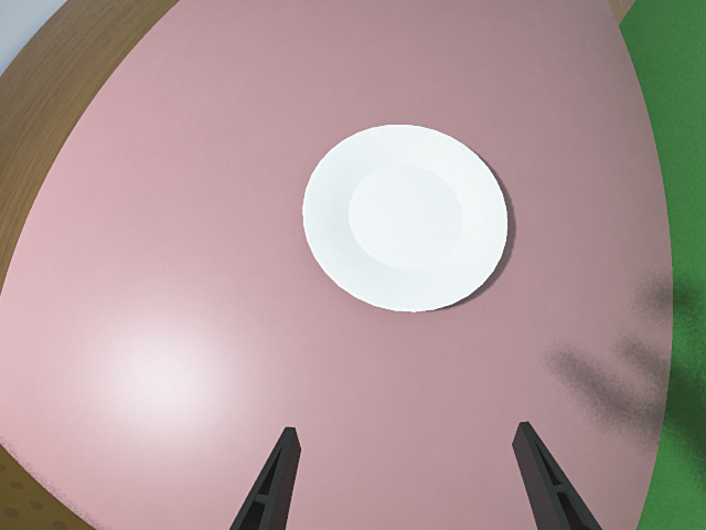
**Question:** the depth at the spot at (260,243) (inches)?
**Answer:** 14.8 in

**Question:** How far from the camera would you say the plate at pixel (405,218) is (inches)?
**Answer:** 14.8 in

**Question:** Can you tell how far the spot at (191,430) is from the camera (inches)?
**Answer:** 12.5 in

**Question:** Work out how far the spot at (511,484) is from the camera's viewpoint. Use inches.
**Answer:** 11.5 in

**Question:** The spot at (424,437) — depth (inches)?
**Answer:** 12.3 in

